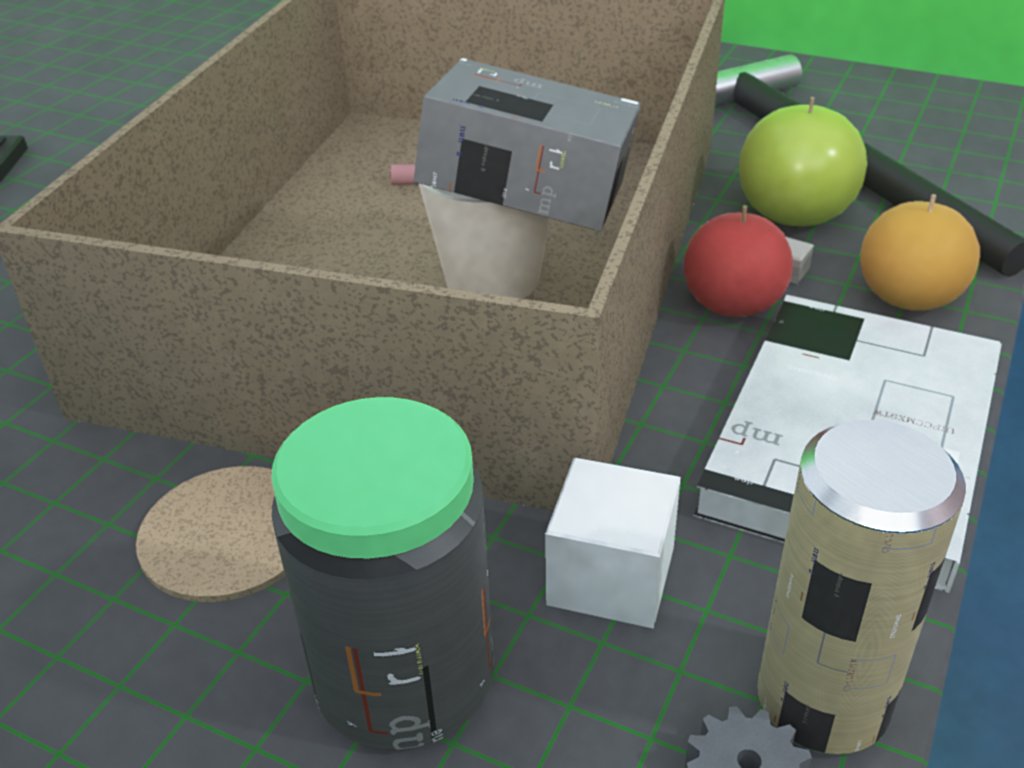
1. From where this photo was taken, how far away is the coaster at (x=213, y=537)?
A: 51.6 centimeters B: 30.1 centimeters C: 17.5 centimeters D: 10.2 centimeters
A
2. Distance of the spot at (x=593, y=519) from the lens?
A: 25.0 centimeters B: 45.7 centimeters C: 13.6 centimeters
B
3. The spot at (x=813, y=696): less than 20 centimeters from camera?
A: Yes B: No
B
4. Looking at this photo, is the box at (x=525, y=143) or the spot at (x=233, y=69) farther from where the picture was taken?
A: the spot at (x=233, y=69) B: the box at (x=525, y=143)
A
5. The cube at (x=611, y=542) closer than 100 centimeters to the lens?
A: Yes B: No
A
